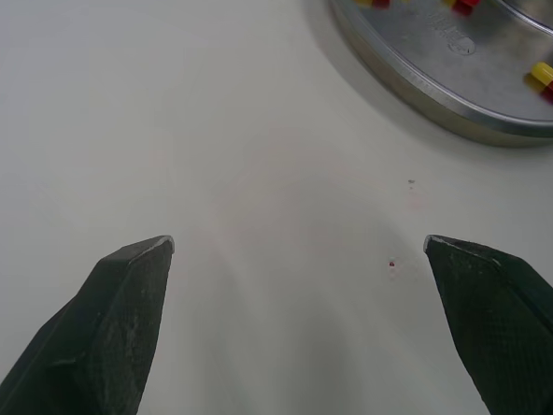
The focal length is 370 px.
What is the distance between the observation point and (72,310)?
0.061m

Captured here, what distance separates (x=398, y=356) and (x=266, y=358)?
0.045 metres

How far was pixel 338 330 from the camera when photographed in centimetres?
13.1

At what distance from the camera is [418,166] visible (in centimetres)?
16.2

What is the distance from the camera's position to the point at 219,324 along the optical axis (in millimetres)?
128

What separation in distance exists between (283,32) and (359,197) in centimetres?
9.8

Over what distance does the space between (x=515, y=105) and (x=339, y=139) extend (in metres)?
0.087

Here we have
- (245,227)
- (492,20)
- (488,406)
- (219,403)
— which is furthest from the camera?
(492,20)

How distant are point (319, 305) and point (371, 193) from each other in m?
0.051

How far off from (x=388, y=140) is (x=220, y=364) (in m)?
0.116

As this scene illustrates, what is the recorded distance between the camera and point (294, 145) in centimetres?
16.1

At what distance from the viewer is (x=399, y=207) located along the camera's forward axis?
152 mm

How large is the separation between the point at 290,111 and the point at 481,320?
119 mm

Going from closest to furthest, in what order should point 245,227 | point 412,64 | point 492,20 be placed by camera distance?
1. point 245,227
2. point 412,64
3. point 492,20

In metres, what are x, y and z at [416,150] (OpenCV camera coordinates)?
(0.063, -0.026, 0.166)

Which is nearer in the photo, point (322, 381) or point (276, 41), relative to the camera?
point (322, 381)

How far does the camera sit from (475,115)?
0.525 ft

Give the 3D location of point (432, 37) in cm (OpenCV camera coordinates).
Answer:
(8.0, -8.7, 18.9)

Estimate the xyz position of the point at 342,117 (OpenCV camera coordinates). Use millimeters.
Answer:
(30, -41, 169)

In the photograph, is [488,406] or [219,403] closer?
[488,406]

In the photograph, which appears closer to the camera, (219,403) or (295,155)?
(219,403)

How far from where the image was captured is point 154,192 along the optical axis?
149mm

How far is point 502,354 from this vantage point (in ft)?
0.229
